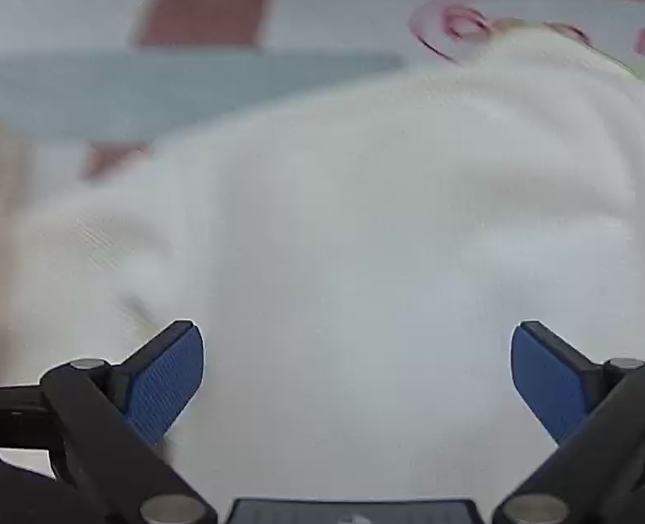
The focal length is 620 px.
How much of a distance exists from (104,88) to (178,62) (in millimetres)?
39

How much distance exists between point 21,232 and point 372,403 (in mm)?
147

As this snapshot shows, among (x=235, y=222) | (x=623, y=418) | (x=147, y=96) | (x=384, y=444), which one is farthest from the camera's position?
(x=147, y=96)

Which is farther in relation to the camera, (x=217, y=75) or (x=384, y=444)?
(x=217, y=75)

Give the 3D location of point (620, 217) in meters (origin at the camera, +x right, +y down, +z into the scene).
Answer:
(0.109, -0.014, 0.209)

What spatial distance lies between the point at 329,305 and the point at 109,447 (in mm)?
130

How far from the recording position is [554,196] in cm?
21.5

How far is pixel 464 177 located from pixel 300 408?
101mm

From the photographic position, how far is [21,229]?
224mm

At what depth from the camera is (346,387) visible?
7.50 inches

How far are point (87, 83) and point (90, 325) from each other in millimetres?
132

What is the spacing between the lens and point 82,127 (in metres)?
0.265

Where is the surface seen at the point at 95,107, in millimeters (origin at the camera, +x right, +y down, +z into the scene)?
(-107, -69, 271)

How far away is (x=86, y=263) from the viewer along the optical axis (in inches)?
8.58

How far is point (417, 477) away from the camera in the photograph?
0.175 m

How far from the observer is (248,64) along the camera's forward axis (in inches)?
11.01

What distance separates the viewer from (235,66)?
280 millimetres

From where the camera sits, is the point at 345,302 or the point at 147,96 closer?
the point at 345,302

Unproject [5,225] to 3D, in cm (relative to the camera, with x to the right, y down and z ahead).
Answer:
(-12.4, -1.1, 22.0)

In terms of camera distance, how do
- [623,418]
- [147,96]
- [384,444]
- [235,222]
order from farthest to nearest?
[147,96] > [235,222] > [384,444] > [623,418]

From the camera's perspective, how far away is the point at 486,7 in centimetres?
29.2

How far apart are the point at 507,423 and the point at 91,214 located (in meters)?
0.161

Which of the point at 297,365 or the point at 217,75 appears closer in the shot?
the point at 297,365
